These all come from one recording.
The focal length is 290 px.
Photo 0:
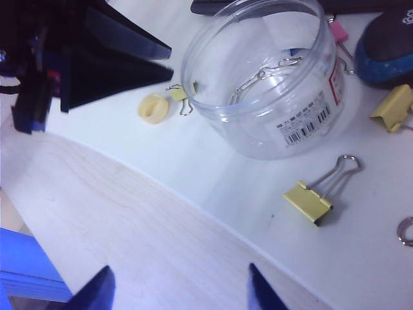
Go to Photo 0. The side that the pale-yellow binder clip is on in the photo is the right.
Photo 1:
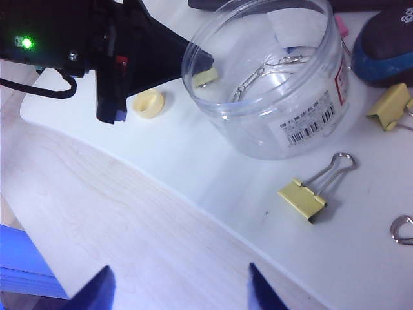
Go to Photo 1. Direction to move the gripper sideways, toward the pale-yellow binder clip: right.
